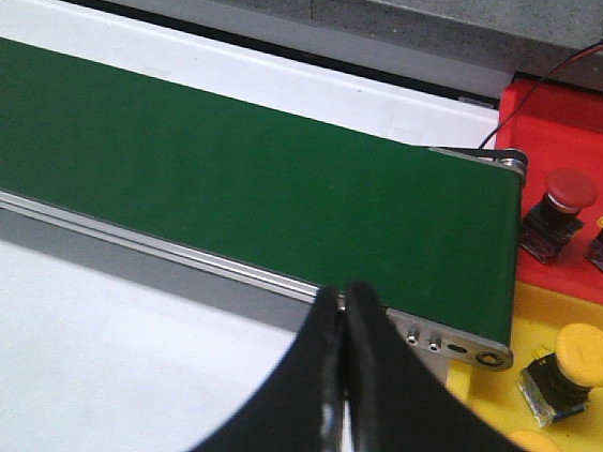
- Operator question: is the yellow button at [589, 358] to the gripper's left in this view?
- no
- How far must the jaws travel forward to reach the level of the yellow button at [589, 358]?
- 151 millimetres
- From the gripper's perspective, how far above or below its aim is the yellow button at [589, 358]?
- down: 129 millimetres
